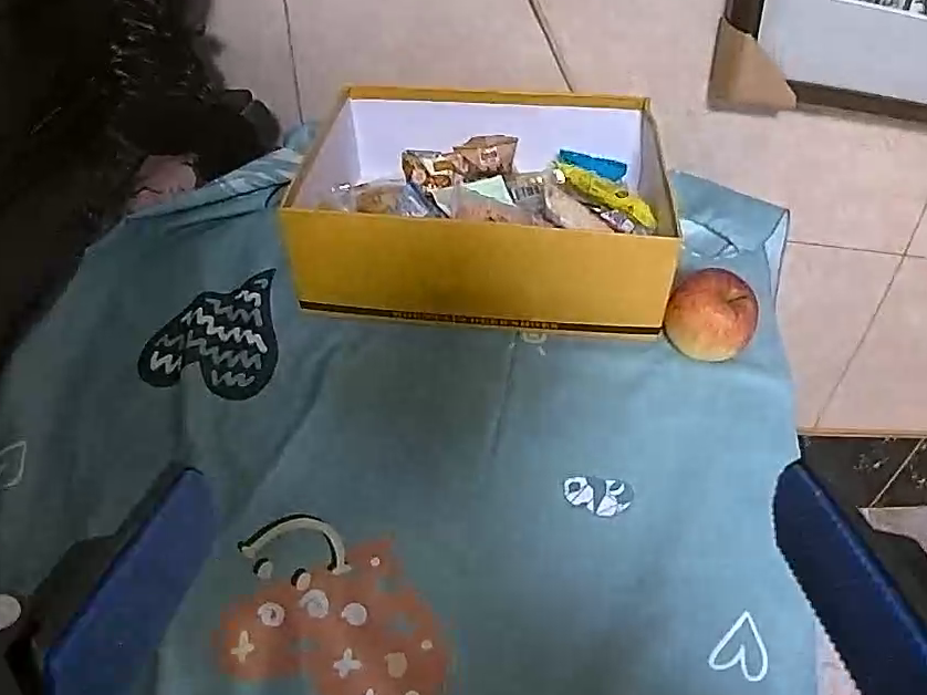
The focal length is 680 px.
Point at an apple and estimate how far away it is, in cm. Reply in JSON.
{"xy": [709, 321], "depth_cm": 53.4}
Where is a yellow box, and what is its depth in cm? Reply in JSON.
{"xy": [450, 271], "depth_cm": 55.8}
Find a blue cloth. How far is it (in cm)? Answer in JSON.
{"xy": [506, 651], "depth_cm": 38.8}
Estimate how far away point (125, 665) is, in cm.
7.4
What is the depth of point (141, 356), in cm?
56.6
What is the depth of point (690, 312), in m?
0.54
